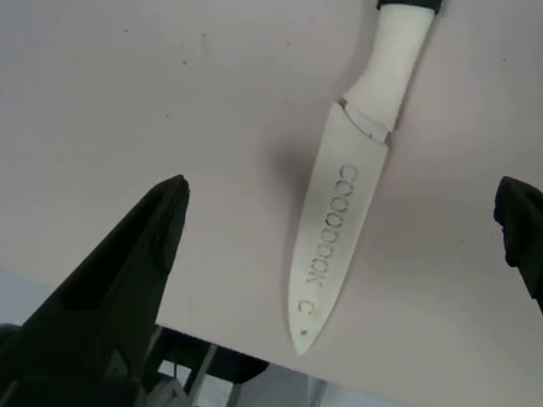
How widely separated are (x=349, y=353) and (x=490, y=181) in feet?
0.319

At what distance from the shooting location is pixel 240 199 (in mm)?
171

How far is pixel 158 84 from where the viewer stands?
0.166m

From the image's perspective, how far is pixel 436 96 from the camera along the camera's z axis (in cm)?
14.6

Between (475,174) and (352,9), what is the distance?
79mm

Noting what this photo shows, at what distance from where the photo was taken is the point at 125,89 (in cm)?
16.9

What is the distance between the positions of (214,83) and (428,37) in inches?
3.29

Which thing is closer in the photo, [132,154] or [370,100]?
[370,100]

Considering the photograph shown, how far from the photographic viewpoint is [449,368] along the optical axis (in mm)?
174

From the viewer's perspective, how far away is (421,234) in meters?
0.161

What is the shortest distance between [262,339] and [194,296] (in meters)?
0.037

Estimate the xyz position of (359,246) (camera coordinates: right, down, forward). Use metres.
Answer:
(0.037, 0.018, 0.167)

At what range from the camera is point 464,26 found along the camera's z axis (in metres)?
0.138

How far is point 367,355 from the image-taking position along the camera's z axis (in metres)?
0.180

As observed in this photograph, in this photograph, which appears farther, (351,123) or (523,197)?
(351,123)

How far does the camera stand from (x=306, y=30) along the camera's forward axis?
0.149m

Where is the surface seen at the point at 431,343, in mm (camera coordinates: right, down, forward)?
(71, 63, 173)

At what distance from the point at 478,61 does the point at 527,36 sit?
1.9cm

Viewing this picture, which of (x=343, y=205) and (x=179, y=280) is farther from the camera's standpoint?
(x=179, y=280)

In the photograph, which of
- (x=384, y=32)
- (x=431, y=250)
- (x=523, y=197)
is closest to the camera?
(x=523, y=197)

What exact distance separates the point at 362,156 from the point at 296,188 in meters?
0.030

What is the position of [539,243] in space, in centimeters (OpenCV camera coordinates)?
(6.6, 1.0, 9.2)

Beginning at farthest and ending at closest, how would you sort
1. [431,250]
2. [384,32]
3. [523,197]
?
1. [431,250]
2. [384,32]
3. [523,197]
